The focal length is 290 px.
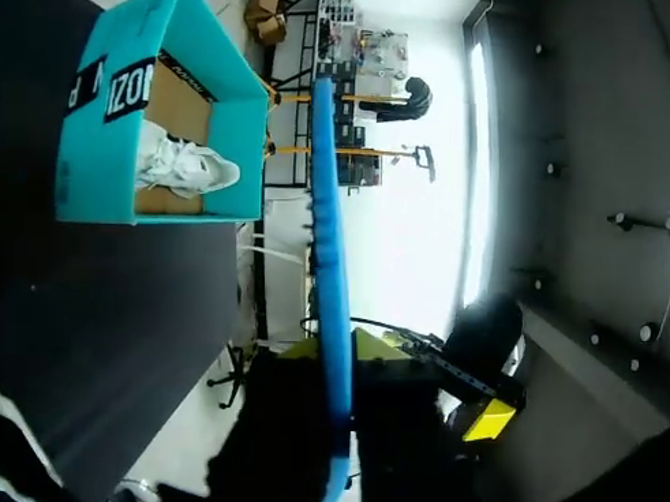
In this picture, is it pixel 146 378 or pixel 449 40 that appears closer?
pixel 146 378

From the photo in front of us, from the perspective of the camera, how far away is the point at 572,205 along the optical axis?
2.206 meters

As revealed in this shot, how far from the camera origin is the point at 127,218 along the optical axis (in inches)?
8.19

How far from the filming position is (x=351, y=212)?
3.085 metres

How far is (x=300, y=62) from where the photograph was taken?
8.956 feet

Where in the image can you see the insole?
[330,250]

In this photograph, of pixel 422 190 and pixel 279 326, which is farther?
pixel 279 326

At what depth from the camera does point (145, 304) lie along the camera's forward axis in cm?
42.4

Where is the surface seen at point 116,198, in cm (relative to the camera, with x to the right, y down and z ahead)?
(-20.2, -4.4, 20.6)

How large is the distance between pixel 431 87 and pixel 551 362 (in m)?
3.422

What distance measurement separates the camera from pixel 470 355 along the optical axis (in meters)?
0.238

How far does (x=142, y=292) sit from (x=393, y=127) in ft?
9.931

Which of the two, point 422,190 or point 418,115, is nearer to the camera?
point 418,115

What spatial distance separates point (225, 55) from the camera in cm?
37.2

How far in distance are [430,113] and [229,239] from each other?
2.916 m

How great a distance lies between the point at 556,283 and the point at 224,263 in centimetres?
326.7

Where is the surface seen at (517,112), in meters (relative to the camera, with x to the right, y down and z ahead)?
(2.139, -1.569, 2.560)

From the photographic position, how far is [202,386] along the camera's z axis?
1.931 m
